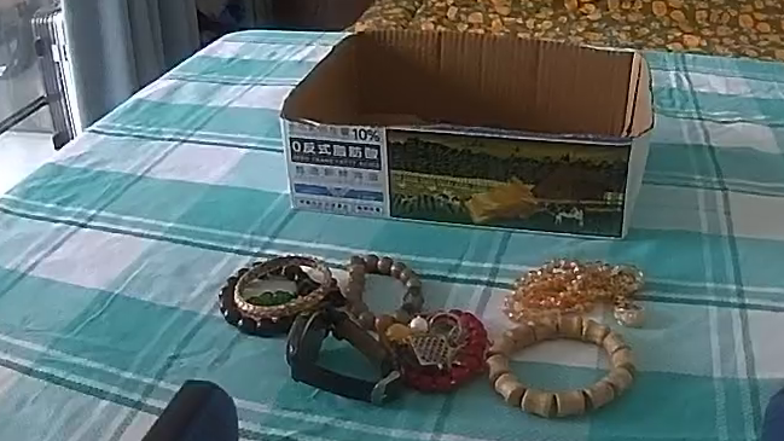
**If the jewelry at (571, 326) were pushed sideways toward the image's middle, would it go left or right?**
Left.

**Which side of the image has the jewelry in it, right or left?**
Right.

